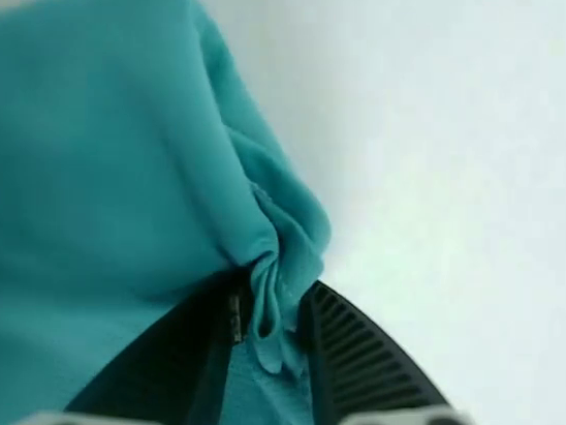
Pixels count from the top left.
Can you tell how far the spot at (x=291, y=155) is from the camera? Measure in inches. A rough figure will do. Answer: 5 in
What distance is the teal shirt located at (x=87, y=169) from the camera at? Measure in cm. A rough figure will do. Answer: 12 cm
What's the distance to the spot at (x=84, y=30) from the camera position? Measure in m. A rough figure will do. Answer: 0.11 m
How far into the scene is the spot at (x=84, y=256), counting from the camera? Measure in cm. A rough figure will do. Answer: 13 cm
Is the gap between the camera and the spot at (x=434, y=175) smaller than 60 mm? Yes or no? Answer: No
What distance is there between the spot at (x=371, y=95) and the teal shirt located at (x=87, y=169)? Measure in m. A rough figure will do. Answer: 0.07 m
